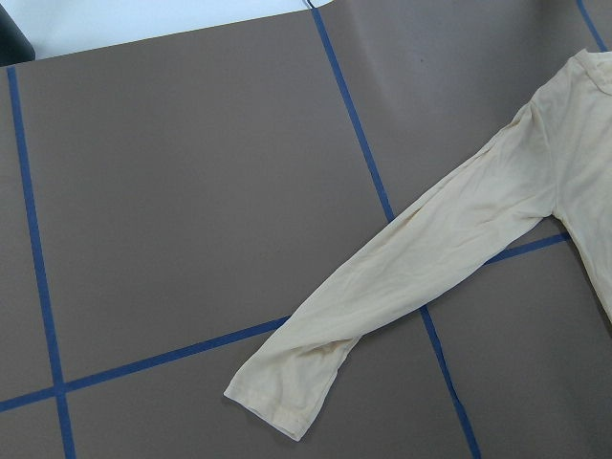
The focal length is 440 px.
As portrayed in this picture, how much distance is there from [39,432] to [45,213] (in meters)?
0.233

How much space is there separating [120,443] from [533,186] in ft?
1.852

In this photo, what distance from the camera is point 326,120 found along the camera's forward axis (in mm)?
571

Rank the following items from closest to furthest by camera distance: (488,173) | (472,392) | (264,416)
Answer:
1. (264,416)
2. (472,392)
3. (488,173)

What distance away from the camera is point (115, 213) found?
20.19 inches

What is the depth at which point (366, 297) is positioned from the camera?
0.509m

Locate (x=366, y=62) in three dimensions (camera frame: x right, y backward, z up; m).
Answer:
(0.081, -0.600, 0.229)

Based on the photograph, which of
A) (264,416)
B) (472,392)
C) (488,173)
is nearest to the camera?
(264,416)

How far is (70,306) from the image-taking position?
0.481 m

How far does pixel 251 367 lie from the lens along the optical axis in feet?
1.554

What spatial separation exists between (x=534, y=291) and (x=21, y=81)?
2.218 ft

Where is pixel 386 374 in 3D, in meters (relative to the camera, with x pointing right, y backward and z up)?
(0.089, -0.493, -0.158)

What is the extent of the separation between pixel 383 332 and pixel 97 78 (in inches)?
18.43

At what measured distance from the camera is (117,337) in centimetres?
47.7

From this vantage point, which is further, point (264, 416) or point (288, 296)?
point (288, 296)

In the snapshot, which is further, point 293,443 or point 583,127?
point 583,127

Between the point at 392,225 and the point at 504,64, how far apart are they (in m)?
0.296

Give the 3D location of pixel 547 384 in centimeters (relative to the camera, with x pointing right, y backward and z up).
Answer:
(27.4, -50.5, -17.4)

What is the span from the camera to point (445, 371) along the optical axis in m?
0.500

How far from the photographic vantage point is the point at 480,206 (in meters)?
0.555

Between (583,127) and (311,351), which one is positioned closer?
(311,351)

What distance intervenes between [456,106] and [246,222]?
321mm

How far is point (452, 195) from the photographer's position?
0.554 metres
